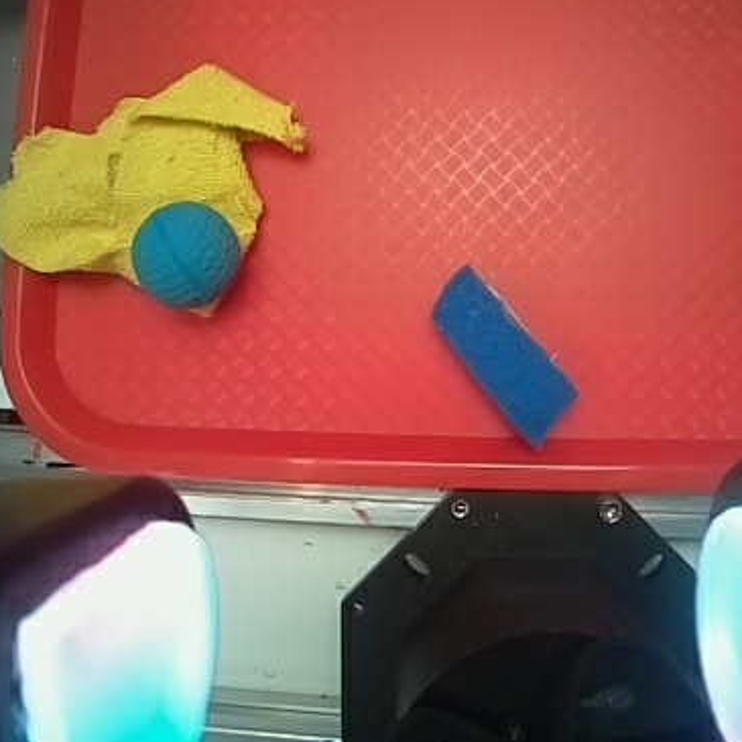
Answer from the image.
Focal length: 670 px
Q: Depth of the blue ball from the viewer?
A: 240 millimetres
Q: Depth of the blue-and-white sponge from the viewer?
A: 263 millimetres
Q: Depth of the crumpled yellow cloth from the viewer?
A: 271 millimetres
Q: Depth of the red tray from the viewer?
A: 291 millimetres
